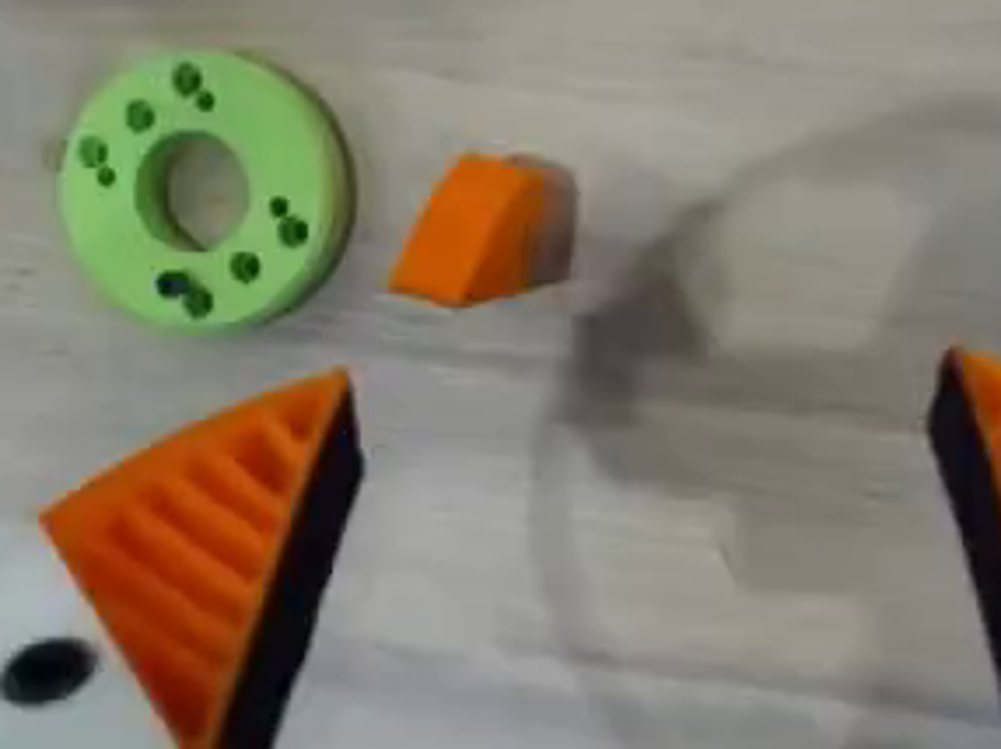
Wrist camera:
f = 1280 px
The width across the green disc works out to 9.2 cm.
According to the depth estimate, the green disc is 39.9 cm from the camera.
